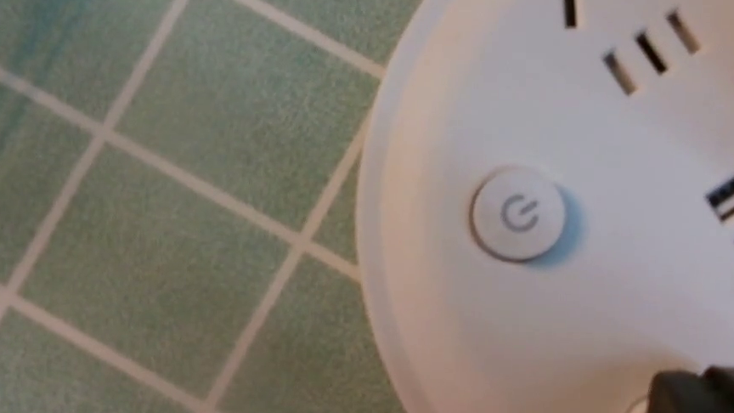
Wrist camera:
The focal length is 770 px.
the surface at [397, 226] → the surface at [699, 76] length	0.056 m.
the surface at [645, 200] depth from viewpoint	0.125 m.
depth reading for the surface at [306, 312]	0.157 m.
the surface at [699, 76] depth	0.126 m.
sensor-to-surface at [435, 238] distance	0.127 m.
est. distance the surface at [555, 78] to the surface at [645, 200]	0.025 m.
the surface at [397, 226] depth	0.129 m.
